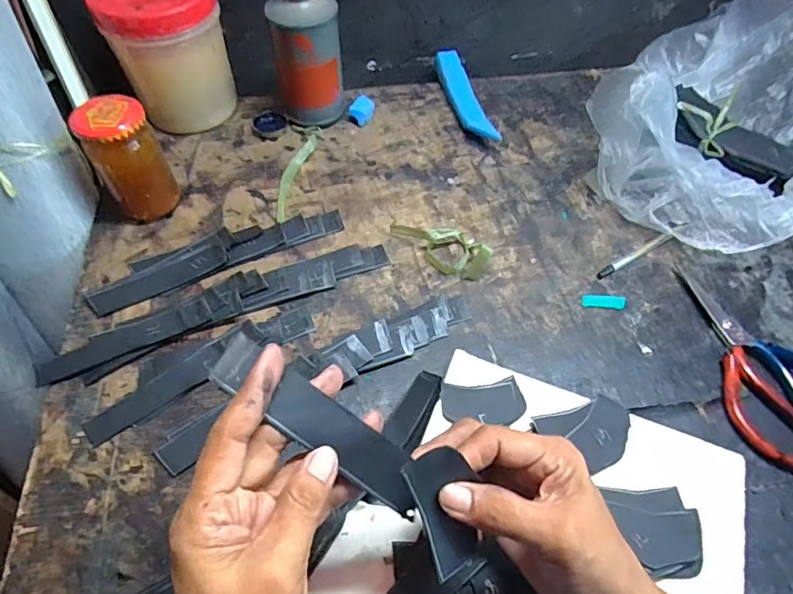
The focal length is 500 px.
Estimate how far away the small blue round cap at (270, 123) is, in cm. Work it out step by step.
Endpoints: (252, 124), (288, 124)
Actual span: about 4.3 cm
Span in the image = 288 - 252 = 36 px
Depth = focal length * actual span / span in the image = 500 * 4.3 / 36 = 59.7 cm
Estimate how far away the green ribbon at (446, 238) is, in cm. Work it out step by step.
Endpoints: (391, 225), (484, 272)
Actual span: about 10.1 cm
Span in the image = sqrt((484 - 391)^2 + (272 - 225)^2) = 104 px
Depth = focal length * actual span / span in the image = 500 * 10.1 / 104 = 48.6 cm
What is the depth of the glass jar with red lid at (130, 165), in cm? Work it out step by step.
Endpoints: (92, 97), (164, 216)
Actual span: about 13.4 cm
Span in the image = sqrt((164 - 92)^2 + (216 - 97)^2) = 139 px
Depth = focal length * actual span / span in the image = 500 * 13.4 / 139 = 48.2 cm
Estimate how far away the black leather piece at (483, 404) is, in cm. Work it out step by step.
Endpoints: (441, 407), (525, 399)
Actual span: about 6.4 cm
Span in the image = sqrt((525 - 441)^2 + (407 - 399)^2) = 84 px
Depth = focal length * actual span / span in the image = 500 * 6.4 / 84 = 38.1 cm
